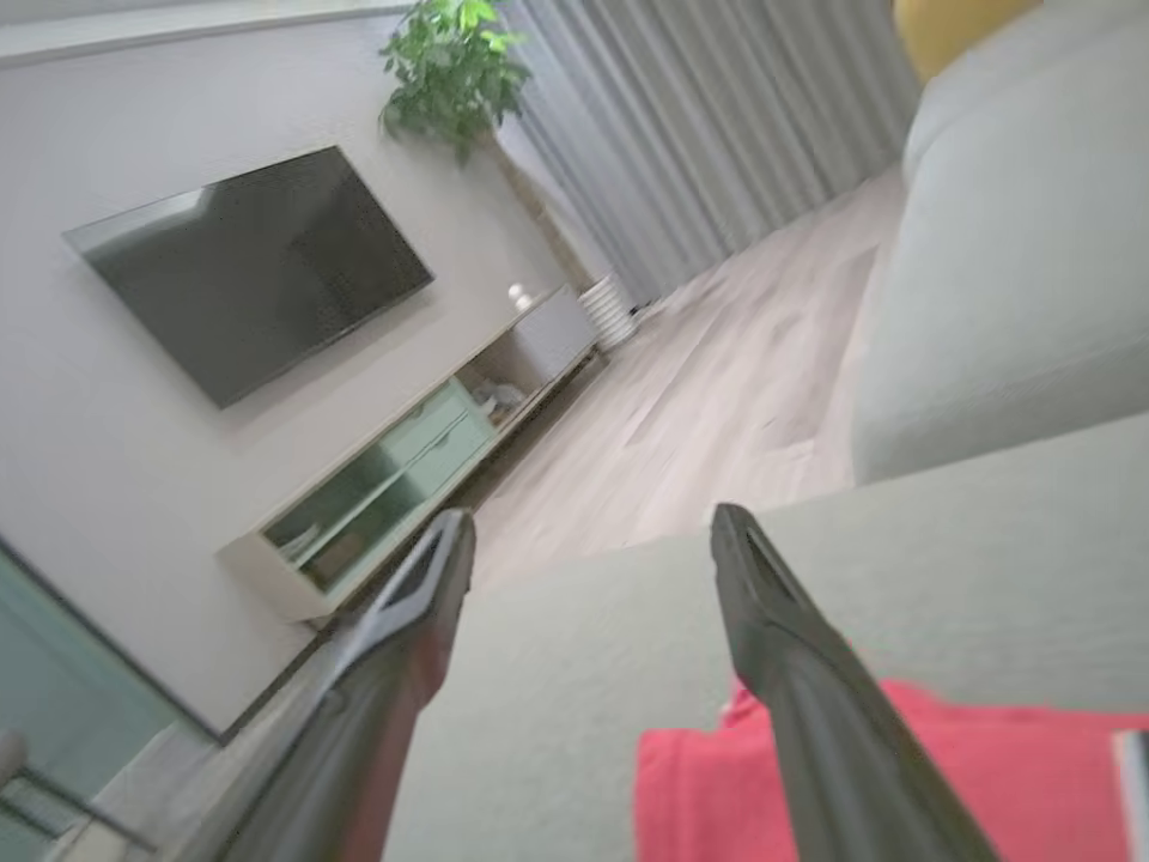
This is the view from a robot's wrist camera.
- what is distance of the wall-mounted television @ x=267, y=259 to the camera
Round it. Tell me briefly.
- The wall-mounted television @ x=267, y=259 sits about 2.3 metres away.
- Report the point-to-point distance between the wall-mounted television @ x=267, y=259 and the plant @ x=454, y=67. Round it. Tell me briefly.
- roughly 1.4 metres
- Does the wall-mounted television @ x=267, y=259 fit in 0.32 metres of space side to side? Reply YES or NO.
- NO.
- Of the two, the plant @ x=454, y=67 and the garment @ x=1087, y=785, which is closest to the camera? Tell me briefly.
- The garment is closer.
